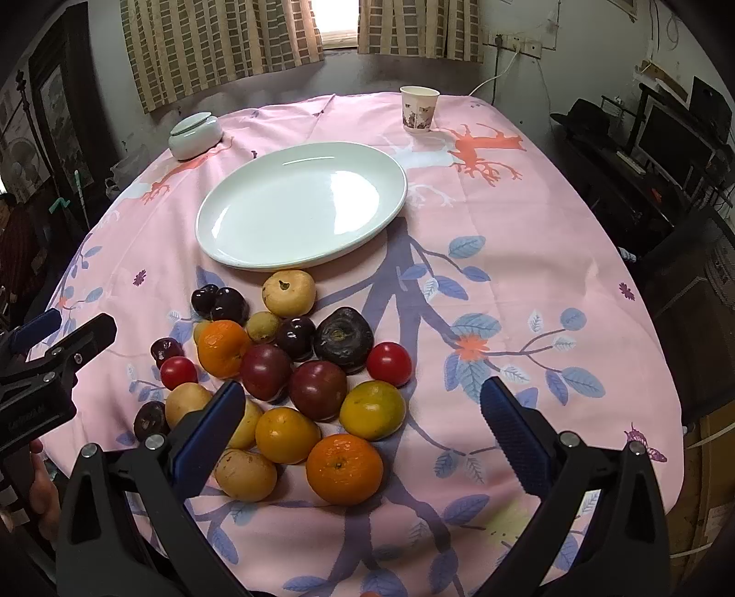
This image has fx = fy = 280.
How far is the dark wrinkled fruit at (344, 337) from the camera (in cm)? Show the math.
Real size ≈ 4.3 cm
Edge pixels: (319, 324), (370, 351)
Size in pixels = √((370 - 319)² + (351 - 324)²) = 58 px
Distance from the camera = focal length · real size / size in pixels = 280 · 4.3 / 58 = 20.8 cm
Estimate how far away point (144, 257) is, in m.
0.310
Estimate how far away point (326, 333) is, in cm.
20.7
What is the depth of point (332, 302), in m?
0.247
